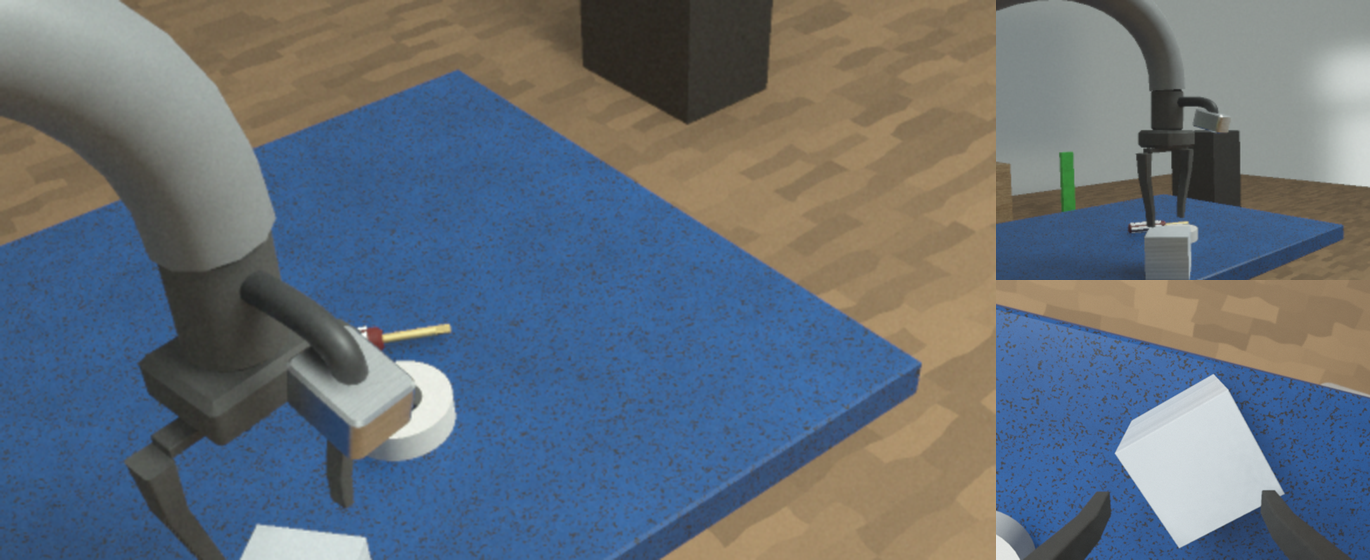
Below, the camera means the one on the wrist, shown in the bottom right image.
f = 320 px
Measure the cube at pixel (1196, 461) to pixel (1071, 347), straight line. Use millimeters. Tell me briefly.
Around 104 millimeters.

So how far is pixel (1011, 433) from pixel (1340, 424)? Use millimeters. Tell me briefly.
Roughly 209 millimeters.

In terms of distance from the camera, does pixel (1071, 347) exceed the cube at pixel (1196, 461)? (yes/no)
Yes.

